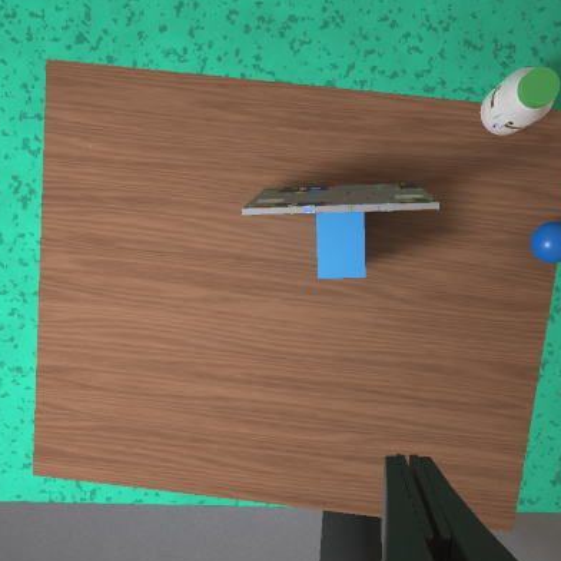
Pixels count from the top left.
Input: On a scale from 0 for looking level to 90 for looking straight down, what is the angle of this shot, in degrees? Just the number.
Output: 81
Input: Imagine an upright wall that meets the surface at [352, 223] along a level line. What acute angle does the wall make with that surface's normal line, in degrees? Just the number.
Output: 0
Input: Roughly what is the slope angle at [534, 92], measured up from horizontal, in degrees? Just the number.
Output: 1
